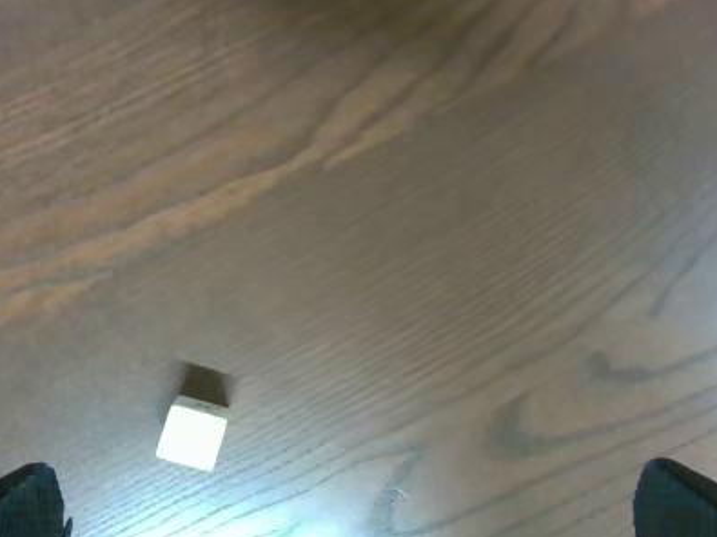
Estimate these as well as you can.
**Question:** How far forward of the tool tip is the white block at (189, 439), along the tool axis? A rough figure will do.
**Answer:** 7in.

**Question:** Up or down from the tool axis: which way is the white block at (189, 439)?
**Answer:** Down.

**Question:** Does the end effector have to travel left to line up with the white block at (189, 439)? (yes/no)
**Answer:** Yes.

